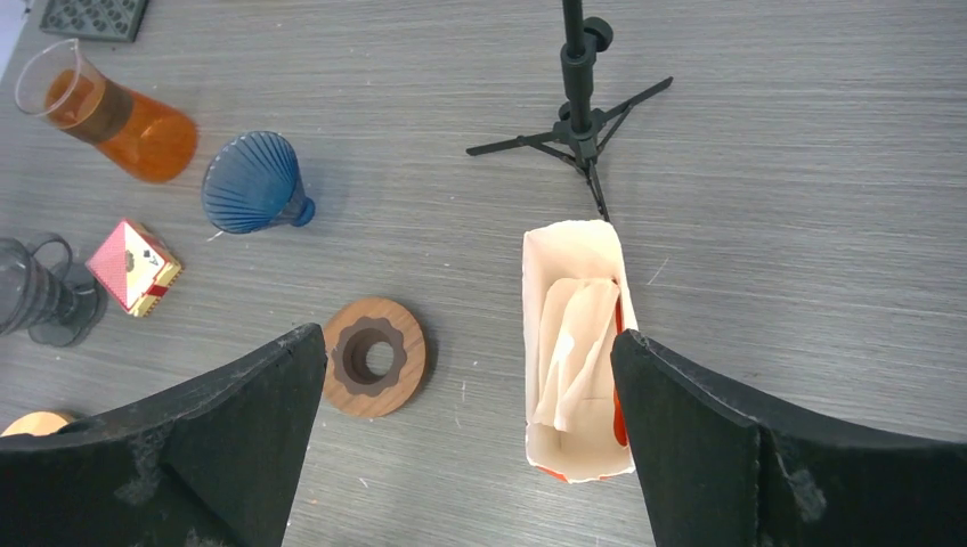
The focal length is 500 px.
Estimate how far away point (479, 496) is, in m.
0.387
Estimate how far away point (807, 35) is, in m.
0.415
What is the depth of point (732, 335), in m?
0.373
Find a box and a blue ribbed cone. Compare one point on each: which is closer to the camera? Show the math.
Box: pixel (132, 264), depth ≈ 50.4 cm
Blue ribbed cone: pixel (253, 194), depth ≈ 45.2 cm
Compare the depths: 45.2 < 50.4
Answer: blue ribbed cone
